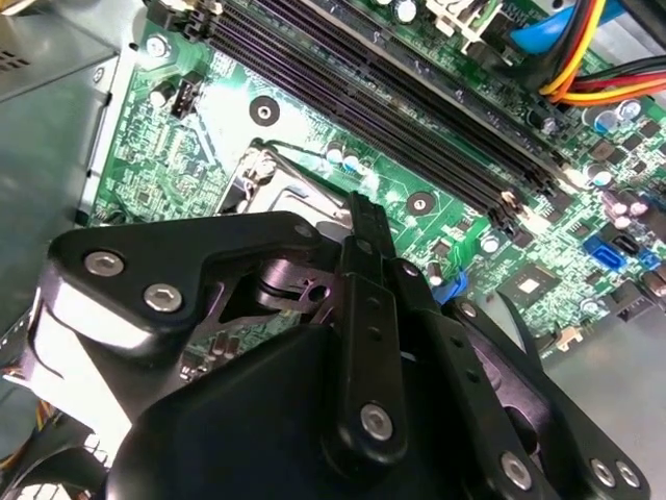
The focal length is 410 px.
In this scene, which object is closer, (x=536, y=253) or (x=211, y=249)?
(x=211, y=249)

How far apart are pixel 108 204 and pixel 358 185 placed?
115mm

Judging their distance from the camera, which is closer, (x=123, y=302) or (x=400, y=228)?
(x=123, y=302)

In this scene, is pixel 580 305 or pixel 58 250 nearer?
pixel 58 250

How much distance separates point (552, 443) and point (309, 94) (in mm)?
129

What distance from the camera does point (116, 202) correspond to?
7.39 inches

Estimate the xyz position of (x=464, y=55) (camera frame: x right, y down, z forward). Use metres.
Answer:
(0.046, -0.067, 0.143)

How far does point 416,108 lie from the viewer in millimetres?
153

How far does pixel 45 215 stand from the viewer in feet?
0.555

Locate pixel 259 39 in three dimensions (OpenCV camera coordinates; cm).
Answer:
(-2.5, -7.1, 14.0)

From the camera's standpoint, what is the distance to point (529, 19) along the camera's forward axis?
0.448ft

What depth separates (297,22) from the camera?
136 mm

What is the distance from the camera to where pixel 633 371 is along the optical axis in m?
0.202

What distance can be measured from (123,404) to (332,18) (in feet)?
0.346

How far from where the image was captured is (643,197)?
0.167m

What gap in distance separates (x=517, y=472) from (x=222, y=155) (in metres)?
0.150

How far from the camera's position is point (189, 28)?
0.431 feet

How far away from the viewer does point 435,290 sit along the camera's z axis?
20.0cm

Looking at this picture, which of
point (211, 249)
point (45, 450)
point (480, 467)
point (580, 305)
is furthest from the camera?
point (580, 305)

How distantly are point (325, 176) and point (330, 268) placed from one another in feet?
0.219

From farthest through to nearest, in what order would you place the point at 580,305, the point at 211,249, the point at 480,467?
the point at 580,305, the point at 211,249, the point at 480,467

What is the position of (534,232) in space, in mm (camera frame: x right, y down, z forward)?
(80, -6, 161)
